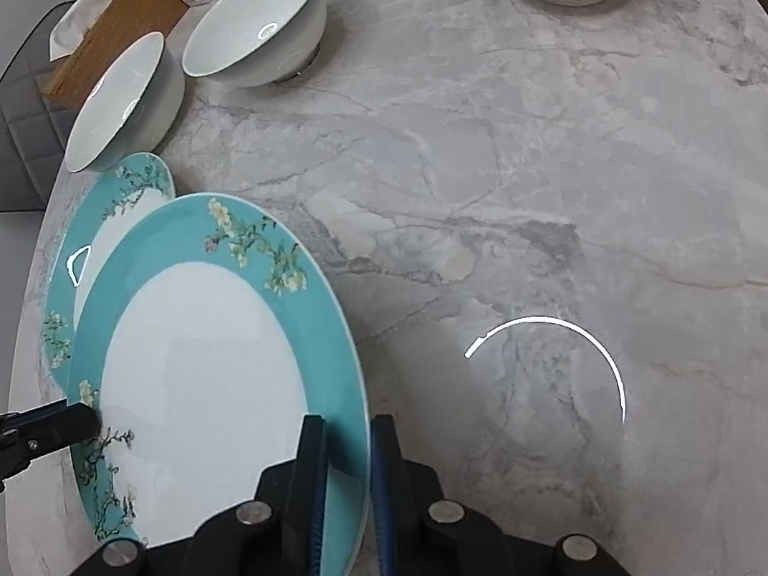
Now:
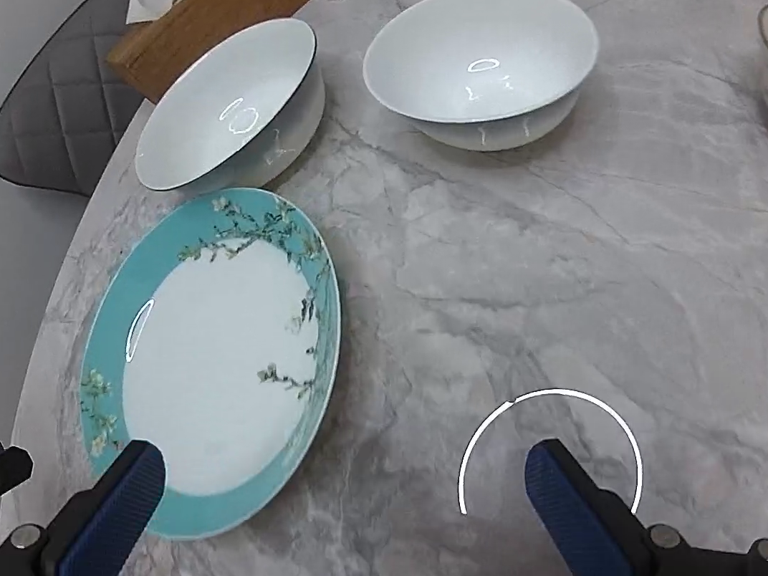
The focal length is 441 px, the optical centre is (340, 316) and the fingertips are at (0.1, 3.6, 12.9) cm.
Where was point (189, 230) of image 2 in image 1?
[105, 196]
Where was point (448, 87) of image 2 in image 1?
[234, 47]
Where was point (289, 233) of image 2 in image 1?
[158, 175]
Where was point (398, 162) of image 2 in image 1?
[229, 111]
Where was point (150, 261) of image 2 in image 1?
[84, 227]
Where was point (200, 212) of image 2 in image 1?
[109, 181]
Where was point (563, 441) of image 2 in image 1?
[325, 255]
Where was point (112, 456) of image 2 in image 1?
[66, 366]
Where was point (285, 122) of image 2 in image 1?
[151, 103]
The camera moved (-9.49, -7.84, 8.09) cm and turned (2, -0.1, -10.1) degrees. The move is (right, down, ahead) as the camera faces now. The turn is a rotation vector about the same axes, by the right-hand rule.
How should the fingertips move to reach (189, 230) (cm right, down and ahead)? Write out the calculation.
In image 1: (105, 196)
Lens distortion: too large to triangulate
Depth: about 28.9 cm
Right of the camera: about -10.5 cm
Down from the camera: about -6.0 cm
From the fingertips = (right, down, depth) - fingertips = (-10.5, -6.0, 28.9) - (0.1, 3.6, 12.9) = (-10.6, -9.6, 16.0) cm
Between the fingers? no
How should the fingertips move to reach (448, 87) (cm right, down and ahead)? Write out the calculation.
In image 1: (234, 47)
Lens distortion: too large to triangulate
Depth: about 23.7 cm
Right of the camera: about 6.6 cm
Down from the camera: about -14.0 cm
From the fingertips = (right, down, depth) - fingertips = (6.6, -14.0, 23.7) - (0.1, 3.6, 12.9) = (6.5, -17.6, 10.8) cm
Between the fingers? no
